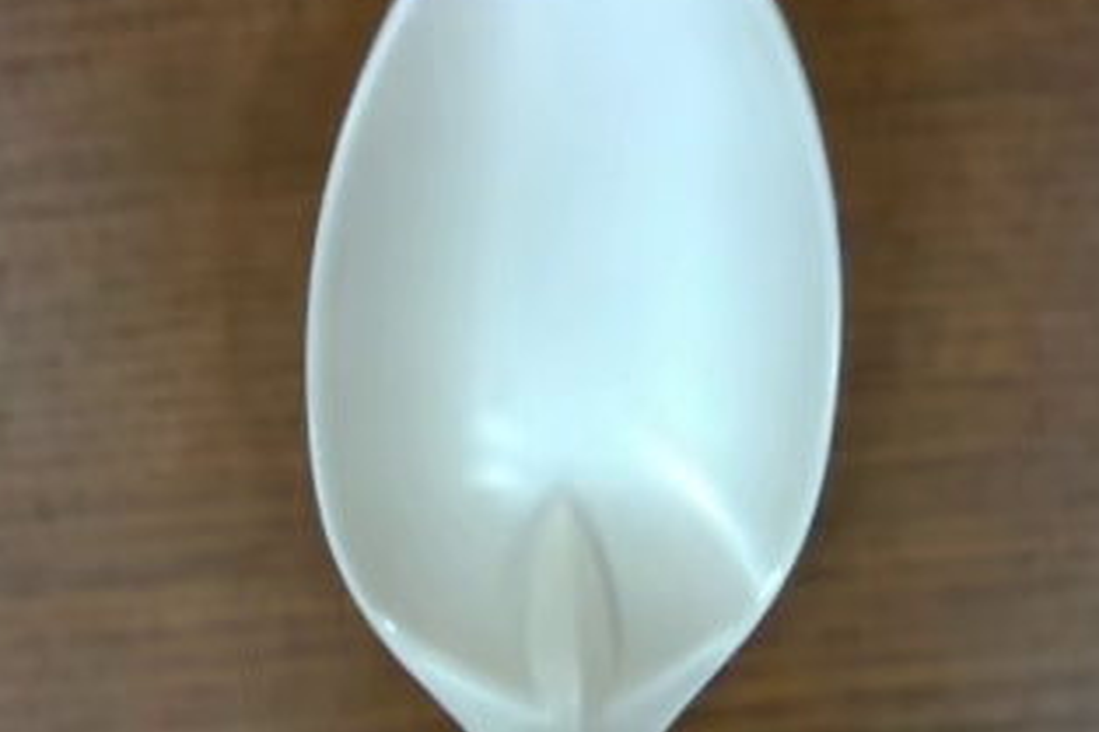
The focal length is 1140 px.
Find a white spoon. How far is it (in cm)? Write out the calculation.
Location: (579, 225)
Edges: (309, 337), (838, 337)
Size in the image = 838 - 309 = 529 px
Actual size: about 4.0 cm
Depth = focal length * actual size / size in the image = 1140 * 4.0 / 529 = 8.6 cm
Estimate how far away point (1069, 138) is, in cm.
8.6
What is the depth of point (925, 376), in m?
0.09
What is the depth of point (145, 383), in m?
0.09
